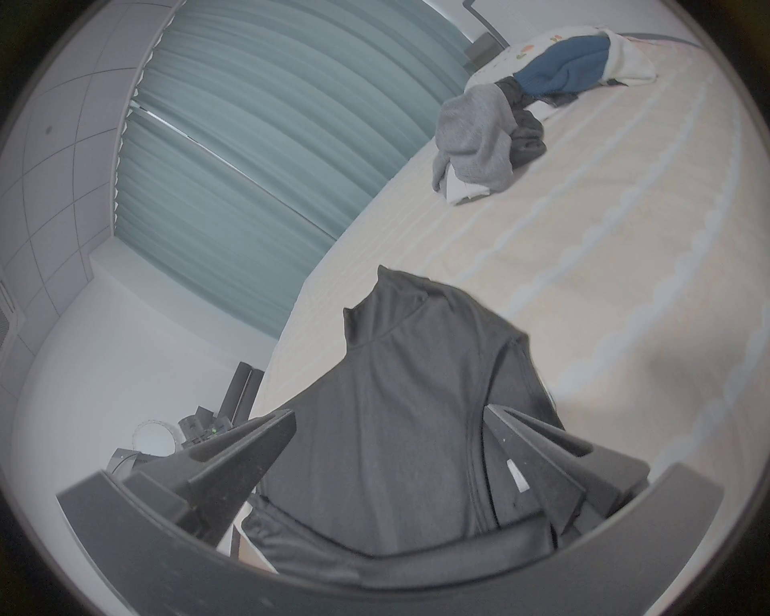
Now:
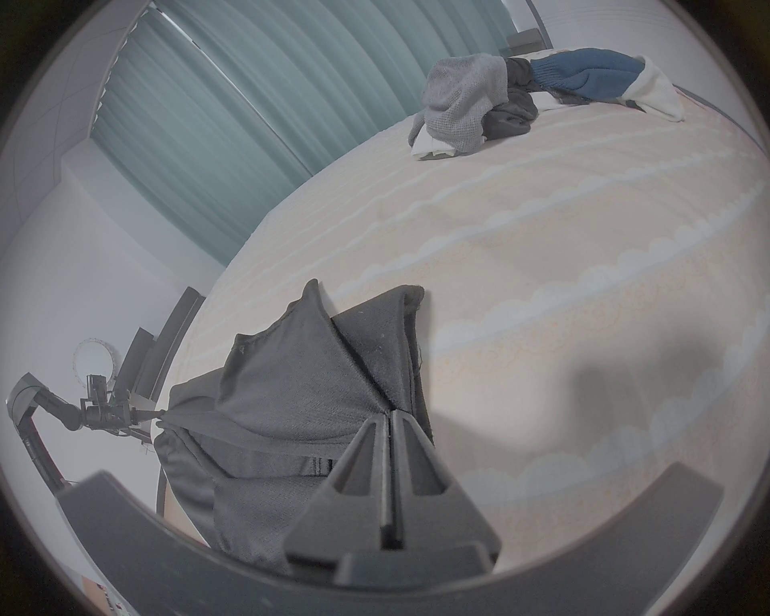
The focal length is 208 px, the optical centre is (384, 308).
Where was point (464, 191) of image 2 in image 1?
[523, 232]
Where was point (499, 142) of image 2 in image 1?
[525, 170]
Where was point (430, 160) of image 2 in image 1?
[468, 203]
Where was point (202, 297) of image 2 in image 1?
[257, 370]
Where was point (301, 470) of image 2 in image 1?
[465, 531]
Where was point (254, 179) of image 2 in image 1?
[283, 252]
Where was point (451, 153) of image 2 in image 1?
[487, 193]
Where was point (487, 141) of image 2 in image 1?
[514, 171]
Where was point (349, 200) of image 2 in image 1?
[400, 259]
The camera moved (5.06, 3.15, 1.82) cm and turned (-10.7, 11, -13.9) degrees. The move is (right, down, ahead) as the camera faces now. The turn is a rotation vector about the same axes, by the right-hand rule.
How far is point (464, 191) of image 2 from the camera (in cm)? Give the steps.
Same point in image 1: (523, 232)
Lens distortion: too large to triangulate
Estimated depth ≈ 17.9 cm
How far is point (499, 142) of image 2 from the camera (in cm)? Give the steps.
Same point in image 1: (525, 170)
Lens distortion: too large to triangulate
Estimated depth ≈ 20.5 cm
